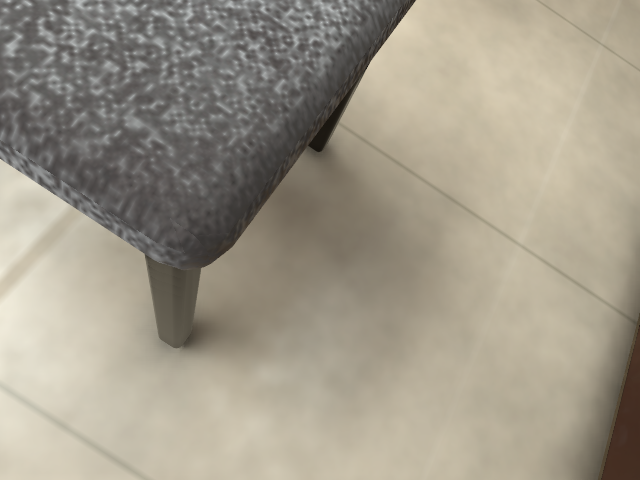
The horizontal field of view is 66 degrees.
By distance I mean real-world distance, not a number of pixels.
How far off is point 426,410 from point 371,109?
1.676ft

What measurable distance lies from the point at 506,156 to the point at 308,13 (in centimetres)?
76.5

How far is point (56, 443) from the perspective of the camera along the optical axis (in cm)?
58.3

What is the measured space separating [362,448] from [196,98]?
0.58 m

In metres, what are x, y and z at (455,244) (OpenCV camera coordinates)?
(0.226, 0.008, 0.830)

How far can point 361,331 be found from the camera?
0.73m

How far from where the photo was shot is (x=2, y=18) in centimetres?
20.8

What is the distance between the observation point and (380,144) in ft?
2.83

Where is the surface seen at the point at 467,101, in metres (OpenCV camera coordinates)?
(0.283, -0.266, 0.954)

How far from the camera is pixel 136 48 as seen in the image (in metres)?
0.22

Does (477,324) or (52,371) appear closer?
(52,371)

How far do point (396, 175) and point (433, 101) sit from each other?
0.622 ft

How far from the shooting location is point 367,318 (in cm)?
74.1

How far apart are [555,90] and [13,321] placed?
41.23 inches

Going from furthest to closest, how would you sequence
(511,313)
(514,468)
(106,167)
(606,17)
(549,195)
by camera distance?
(606,17) > (549,195) > (511,313) > (514,468) > (106,167)

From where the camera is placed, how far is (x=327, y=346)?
710mm

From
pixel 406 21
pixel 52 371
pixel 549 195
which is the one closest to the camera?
pixel 52 371

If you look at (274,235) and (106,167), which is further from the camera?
(274,235)

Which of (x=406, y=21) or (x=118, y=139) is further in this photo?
(x=406, y=21)

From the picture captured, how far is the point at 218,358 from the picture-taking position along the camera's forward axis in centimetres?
66.5

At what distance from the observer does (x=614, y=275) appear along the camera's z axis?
89.6 centimetres

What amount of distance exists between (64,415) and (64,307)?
13.2cm

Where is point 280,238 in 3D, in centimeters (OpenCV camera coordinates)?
(-6.0, -0.2, 75.0)
